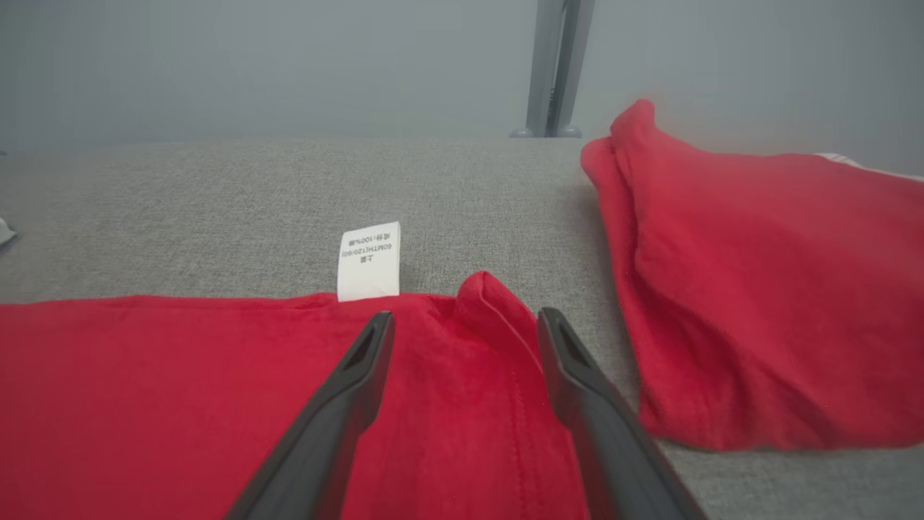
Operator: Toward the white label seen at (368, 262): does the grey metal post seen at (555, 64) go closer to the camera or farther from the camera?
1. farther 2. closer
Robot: 2
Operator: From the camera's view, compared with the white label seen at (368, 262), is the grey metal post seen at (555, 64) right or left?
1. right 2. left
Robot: 1
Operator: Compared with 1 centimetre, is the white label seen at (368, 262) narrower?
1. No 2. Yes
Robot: 1
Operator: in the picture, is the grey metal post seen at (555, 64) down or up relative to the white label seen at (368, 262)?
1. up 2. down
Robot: 1
